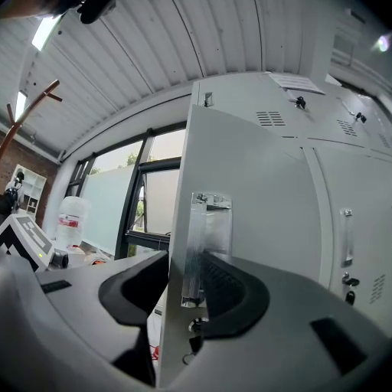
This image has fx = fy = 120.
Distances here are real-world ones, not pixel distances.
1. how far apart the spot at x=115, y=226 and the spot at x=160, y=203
Somewhere around 0.67 m.
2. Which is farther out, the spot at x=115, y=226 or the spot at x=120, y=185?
My answer is the spot at x=120, y=185.
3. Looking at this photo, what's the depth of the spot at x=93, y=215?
Looks like 1.41 m.
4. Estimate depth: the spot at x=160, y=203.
Looks like 1.22 m.
